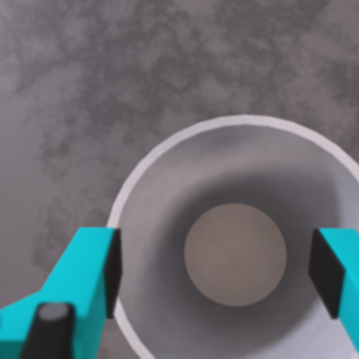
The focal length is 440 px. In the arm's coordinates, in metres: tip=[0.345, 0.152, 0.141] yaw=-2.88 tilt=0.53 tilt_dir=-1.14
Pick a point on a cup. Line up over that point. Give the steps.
Cup: at (238, 241)
Going straight down, the gripper lands at: (219, 251)
Gap right in the picture ≈ 0.011 m
Gap up in the picture ≈ 0.005 m
Picture right, in the arm's axes = (cos(yaw), sin(yaw)) = (cos(-2.88), sin(-2.88)) = (-0.966, -0.259)
Picture up, in the arm's axes = (-sin(yaw), cos(yaw)) = (0.259, -0.966)
Move = gap right · picture right + gap up · picture up = 0.011 · (-0.966, -0.259) + 0.005 · (0.259, -0.966) = (-0.009, -0.008) m
Goal = tip + move = (0.345, 0.152) + (-0.009, -0.008) = (0.336, 0.144) m
Distance to move = √((-0.009)² + (-0.008)²) = 0.012 m
Lined up already (within 0.02 m)? 0.012 < 0.02, so yes
